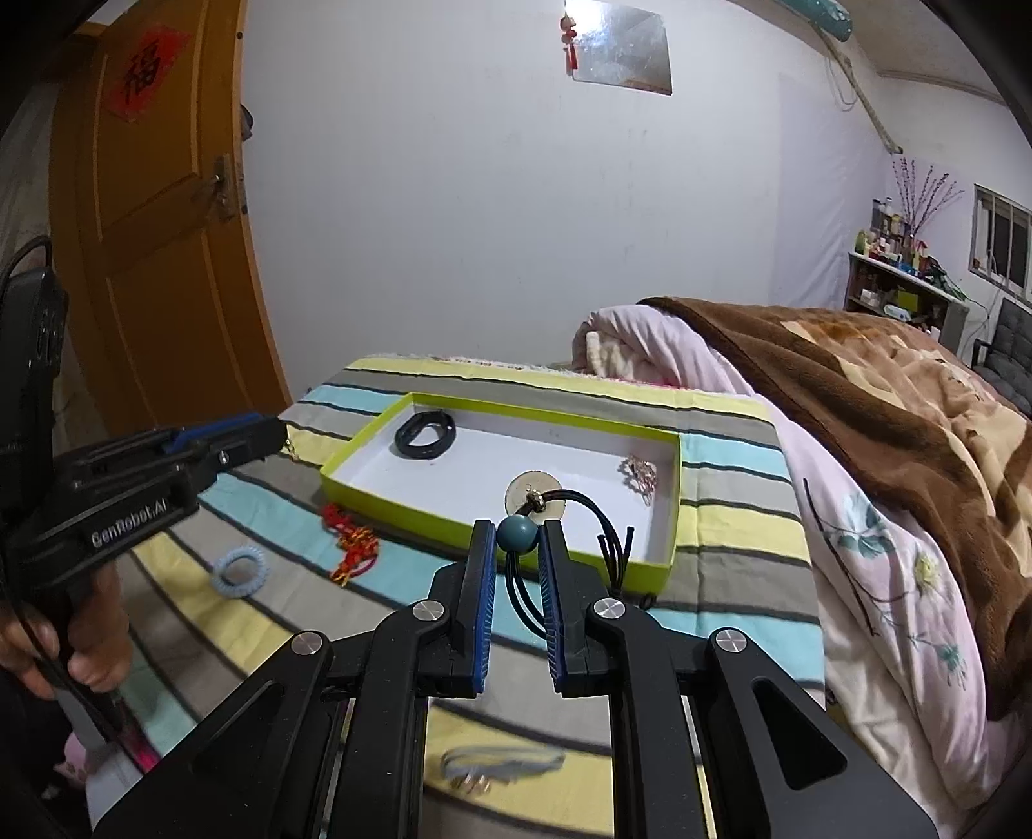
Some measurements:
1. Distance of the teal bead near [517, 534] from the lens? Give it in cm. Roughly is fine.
12
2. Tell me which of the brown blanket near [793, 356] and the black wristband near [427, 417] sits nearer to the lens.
black wristband
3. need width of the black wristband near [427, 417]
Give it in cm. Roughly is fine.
6
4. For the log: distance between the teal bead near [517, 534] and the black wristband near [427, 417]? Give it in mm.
307
